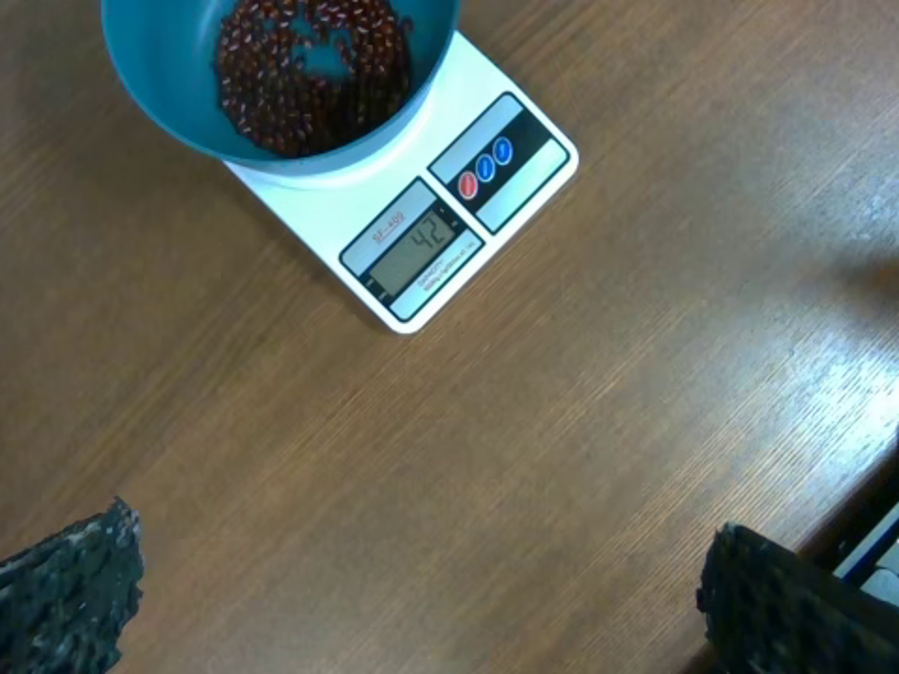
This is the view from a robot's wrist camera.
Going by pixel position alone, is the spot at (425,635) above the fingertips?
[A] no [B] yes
[A]
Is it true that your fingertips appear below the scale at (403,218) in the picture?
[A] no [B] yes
[B]
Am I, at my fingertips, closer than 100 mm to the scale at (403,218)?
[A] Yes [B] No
[B]
